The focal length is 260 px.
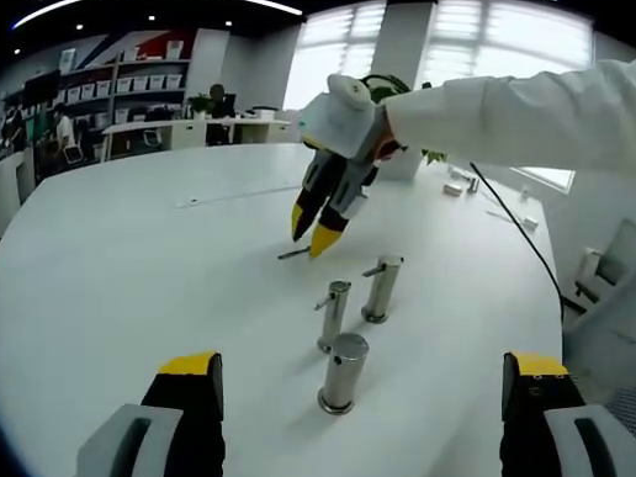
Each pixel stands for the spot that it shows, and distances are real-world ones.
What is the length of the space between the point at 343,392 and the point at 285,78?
501.7 cm

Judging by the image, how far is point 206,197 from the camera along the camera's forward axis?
462 millimetres

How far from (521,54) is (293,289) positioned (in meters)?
2.802

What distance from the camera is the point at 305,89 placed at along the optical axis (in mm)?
3776

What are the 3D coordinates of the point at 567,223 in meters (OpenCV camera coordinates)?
(2.093, -0.137, 1.430)

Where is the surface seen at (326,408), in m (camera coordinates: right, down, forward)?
(0.001, 0.114, 0.148)

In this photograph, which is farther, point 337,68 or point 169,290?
point 337,68

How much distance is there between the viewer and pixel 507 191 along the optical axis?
1.232 metres

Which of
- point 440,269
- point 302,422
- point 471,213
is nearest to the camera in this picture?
point 302,422

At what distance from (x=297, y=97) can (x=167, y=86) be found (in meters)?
2.890

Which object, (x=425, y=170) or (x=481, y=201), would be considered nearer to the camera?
(x=481, y=201)

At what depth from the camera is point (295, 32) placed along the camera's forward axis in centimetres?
372.2

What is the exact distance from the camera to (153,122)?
8.096 feet

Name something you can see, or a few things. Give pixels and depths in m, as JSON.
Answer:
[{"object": "bare pin", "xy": [344, 374], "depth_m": 0.127}]

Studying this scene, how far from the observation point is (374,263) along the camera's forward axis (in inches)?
13.02

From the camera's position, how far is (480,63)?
1.732 m

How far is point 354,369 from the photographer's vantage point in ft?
0.410

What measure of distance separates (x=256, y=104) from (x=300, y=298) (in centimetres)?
558.9
